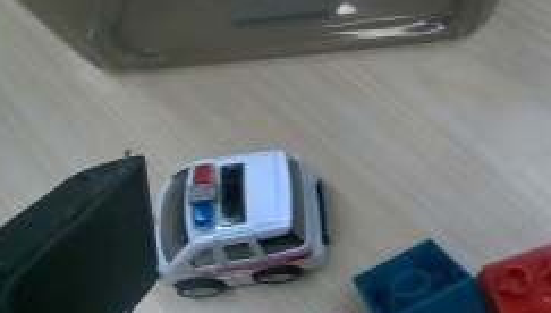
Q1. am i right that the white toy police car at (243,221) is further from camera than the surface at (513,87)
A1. no

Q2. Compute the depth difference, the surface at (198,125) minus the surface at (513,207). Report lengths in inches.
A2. by 1.7 in

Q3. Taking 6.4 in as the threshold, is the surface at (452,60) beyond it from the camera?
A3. yes

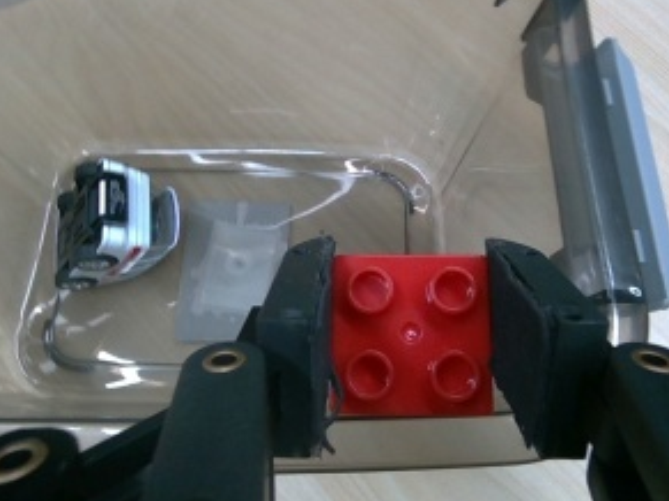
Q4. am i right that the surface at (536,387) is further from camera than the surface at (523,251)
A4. no

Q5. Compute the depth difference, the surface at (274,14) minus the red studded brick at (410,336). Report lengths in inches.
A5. by 8.2 in

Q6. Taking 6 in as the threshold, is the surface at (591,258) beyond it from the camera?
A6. no

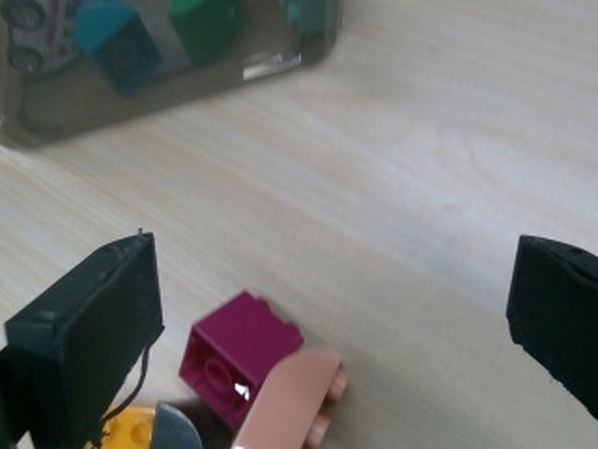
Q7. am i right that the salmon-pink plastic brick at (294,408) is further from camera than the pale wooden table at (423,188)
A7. no

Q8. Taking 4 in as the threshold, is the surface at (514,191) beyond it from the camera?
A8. yes

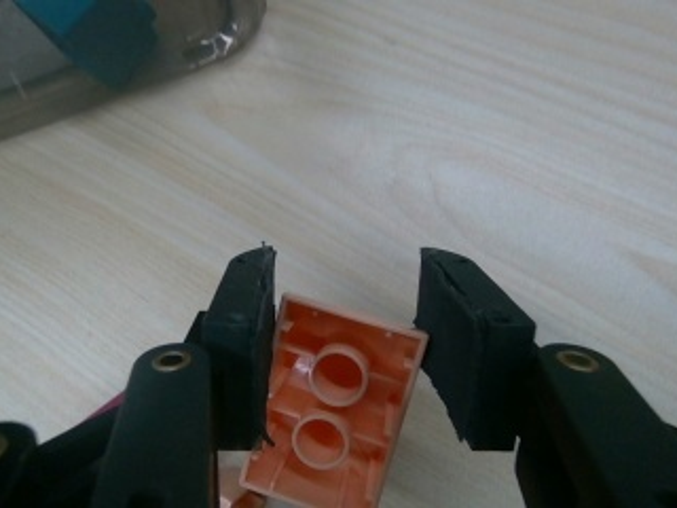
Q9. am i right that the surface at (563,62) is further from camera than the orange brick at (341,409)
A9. yes

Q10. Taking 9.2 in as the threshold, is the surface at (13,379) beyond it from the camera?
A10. no

